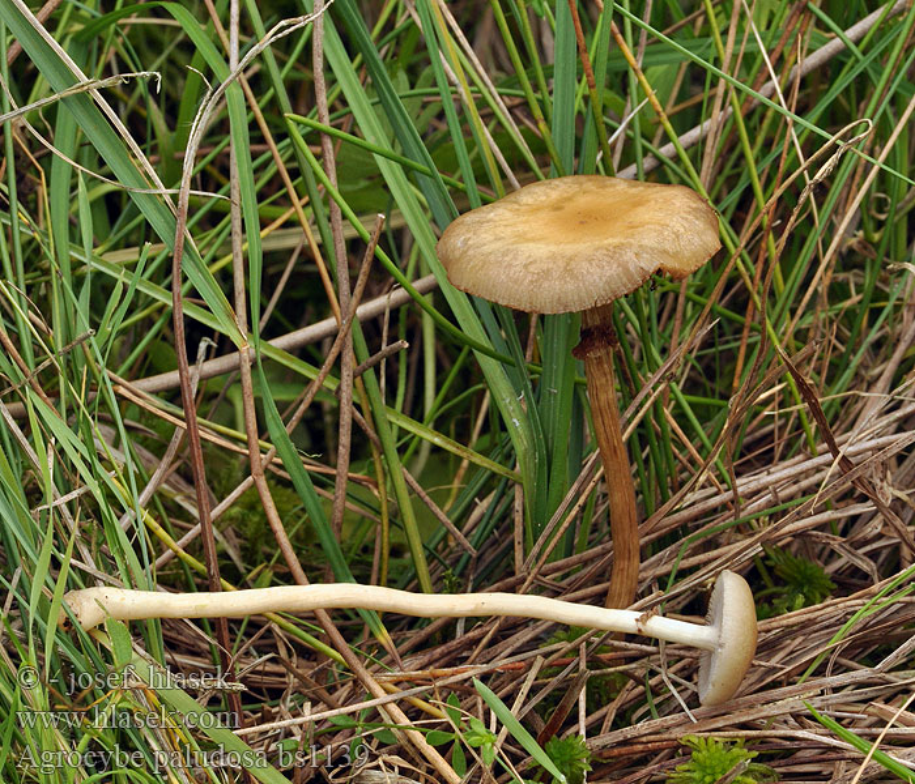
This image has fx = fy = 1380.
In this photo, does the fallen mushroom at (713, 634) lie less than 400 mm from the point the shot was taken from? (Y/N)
Y

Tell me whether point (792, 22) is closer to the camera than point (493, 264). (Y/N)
N

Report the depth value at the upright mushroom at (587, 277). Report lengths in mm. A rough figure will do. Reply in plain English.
The upright mushroom at (587, 277) has a depth from the camera of 179 mm.

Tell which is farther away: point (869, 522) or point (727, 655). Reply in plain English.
As for point (869, 522) and point (727, 655), the farther away is point (869, 522).

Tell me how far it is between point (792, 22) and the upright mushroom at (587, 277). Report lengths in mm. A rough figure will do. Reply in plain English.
Between point (792, 22) and the upright mushroom at (587, 277), the distance is 84 mm.

